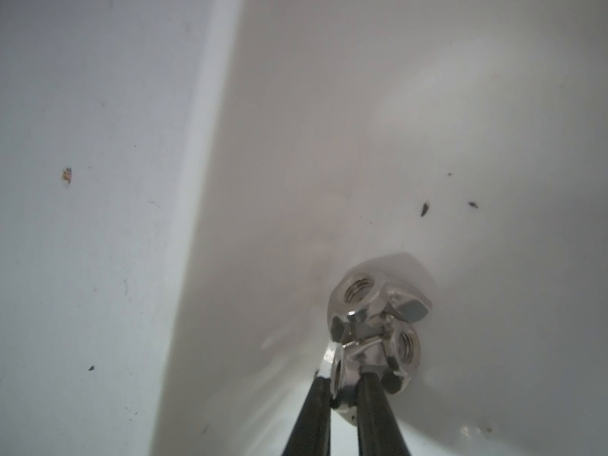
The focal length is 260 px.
Question: How much extra distance from the camera does the surface at (46, 171) have compared with the surface at (345, 182)? Roughly is fine.
Answer: approx. 72 mm

Question: What's the z-distance of the surface at (365, 387) from the camera? Roughly is fine.
Answer: approx. 78 mm

Question: How much distance lies between the surface at (390, 172) and the wing nut at pixel (372, 351), point to point? Roughly is fine.
Answer: approx. 62 mm

Question: What depth would a depth sensor at the camera report for the wing nut at pixel (372, 351)? Roughly is fine.
Answer: approx. 94 mm

Question: Is the surface at (461, 144) nearer than 40 mm to the camera or not?
Answer: no

Question: Tell me the distance from the camera to the surface at (390, 172). Roughly is fine.
Answer: approx. 90 mm

Question: Depth reading at the surface at (331, 401)? Roughly is fine.
Answer: approx. 86 mm

